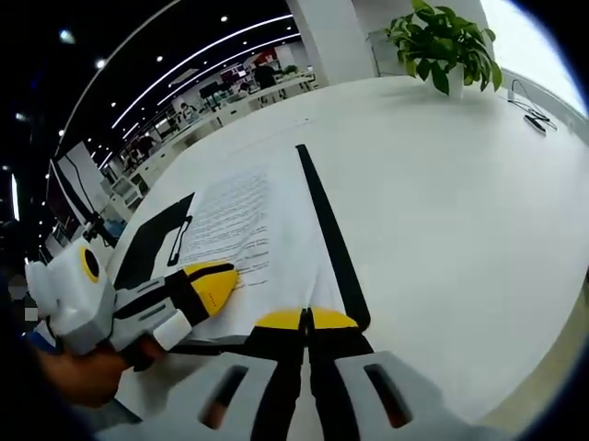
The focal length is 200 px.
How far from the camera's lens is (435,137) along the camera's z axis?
0.785 feet

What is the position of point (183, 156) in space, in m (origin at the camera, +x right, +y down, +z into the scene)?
(-0.588, -0.341, 0.793)

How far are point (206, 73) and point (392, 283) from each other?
7.106m

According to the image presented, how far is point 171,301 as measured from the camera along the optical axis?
11.6cm

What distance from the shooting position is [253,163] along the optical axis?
333 mm

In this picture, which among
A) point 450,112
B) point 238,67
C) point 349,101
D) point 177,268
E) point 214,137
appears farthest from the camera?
point 238,67

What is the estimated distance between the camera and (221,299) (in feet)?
0.465

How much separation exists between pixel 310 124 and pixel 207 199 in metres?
0.294

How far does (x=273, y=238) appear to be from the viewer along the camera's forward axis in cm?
18.3

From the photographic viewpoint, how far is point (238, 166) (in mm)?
375

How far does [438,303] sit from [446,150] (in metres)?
0.227

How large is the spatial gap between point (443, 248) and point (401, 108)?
15.52 inches

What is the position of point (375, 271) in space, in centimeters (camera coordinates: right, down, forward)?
(5.7, 3.6, 14.1)

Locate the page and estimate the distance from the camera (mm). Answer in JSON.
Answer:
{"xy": [240, 221], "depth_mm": 221}

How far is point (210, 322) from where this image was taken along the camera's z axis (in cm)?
13.8

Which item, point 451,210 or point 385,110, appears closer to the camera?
point 451,210

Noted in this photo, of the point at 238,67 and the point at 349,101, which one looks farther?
the point at 238,67

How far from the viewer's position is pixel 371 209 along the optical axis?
0.608 ft
